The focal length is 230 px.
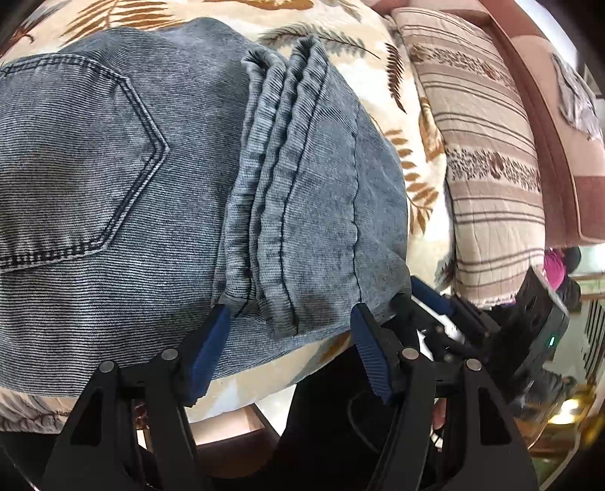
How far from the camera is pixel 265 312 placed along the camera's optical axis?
0.119 metres

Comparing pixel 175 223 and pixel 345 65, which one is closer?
pixel 175 223

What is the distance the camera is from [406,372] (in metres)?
0.064

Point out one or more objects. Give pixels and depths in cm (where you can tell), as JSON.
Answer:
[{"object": "leaf-print blanket", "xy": [382, 64], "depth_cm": 27.7}, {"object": "pinkish headboard", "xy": [548, 94]}]

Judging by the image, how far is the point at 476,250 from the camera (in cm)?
28.8

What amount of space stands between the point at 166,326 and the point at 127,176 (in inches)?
3.24

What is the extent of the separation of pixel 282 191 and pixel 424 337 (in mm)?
151

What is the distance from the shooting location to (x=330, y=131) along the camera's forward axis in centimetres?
12.3

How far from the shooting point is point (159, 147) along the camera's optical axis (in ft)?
0.346

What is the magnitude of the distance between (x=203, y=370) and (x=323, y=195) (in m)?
0.106

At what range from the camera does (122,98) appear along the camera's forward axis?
0.088 meters

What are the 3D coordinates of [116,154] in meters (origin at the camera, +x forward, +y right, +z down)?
(0.092, -0.095, -0.050)

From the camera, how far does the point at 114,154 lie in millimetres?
91

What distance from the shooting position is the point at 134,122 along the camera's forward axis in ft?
0.314

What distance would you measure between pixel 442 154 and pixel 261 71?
0.336 meters

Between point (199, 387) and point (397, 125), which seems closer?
point (199, 387)

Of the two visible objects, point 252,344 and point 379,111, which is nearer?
point 252,344

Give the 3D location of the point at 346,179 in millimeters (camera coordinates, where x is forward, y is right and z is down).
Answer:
(137, 34, -41)
